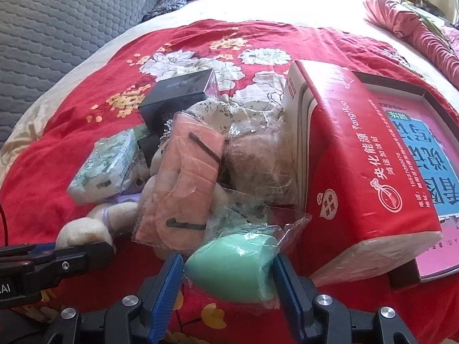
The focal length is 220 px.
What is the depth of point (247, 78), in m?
0.31
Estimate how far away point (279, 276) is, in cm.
9.9
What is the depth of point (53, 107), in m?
0.38
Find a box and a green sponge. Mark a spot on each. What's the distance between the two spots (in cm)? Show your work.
Box: at (171, 95), depth ≈ 19.9 cm
Green sponge: at (230, 268), depth ≈ 10.4 cm
Gap across the image ≈ 15.0 cm
Depth gap = 19.9 - 10.4 = 9.5 cm
Distance = √(gap across the image² + depth gap²) = √(15.0² + 9.5²) = 17.8 cm
